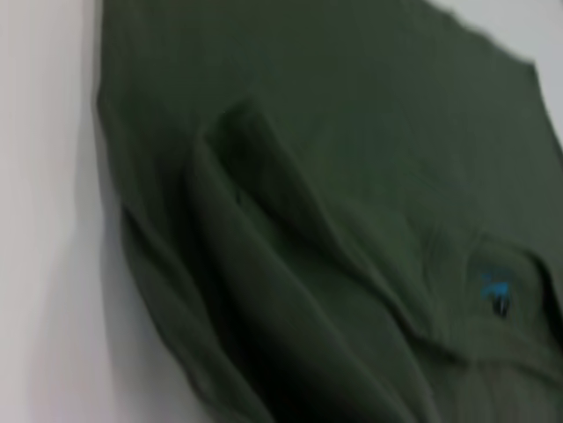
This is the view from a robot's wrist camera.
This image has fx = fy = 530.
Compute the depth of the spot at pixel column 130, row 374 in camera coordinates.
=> 18.7 cm.
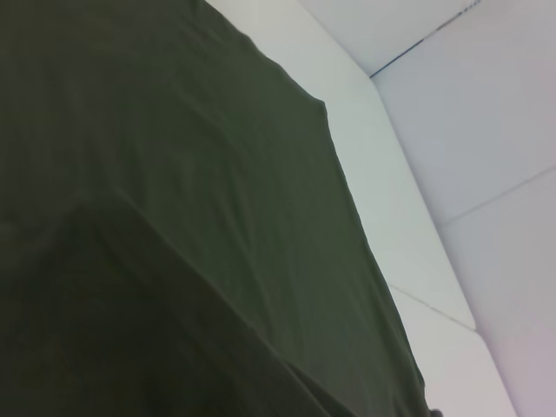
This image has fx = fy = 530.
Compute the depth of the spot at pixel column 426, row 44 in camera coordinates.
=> 105.7 cm.
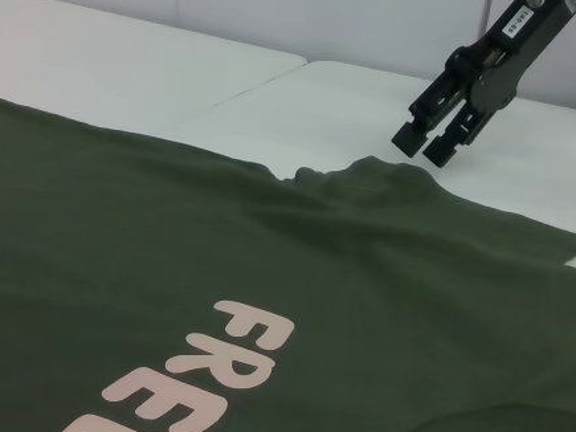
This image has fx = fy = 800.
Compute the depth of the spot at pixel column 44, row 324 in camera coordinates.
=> 40.3 cm.
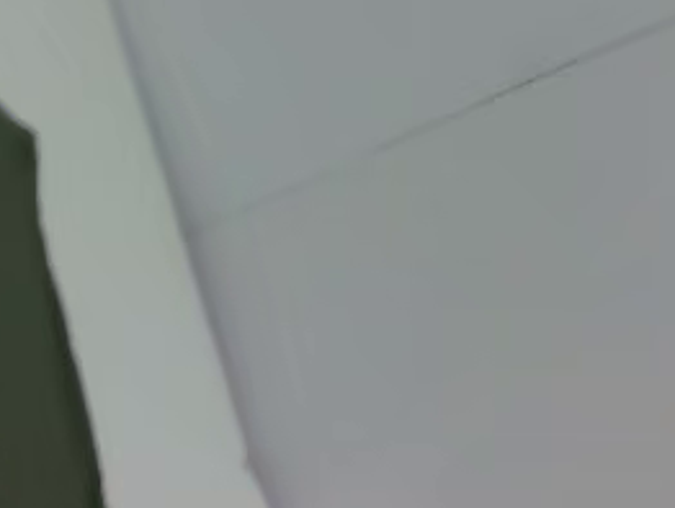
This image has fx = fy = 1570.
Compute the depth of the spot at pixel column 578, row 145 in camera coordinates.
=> 110.2 cm.
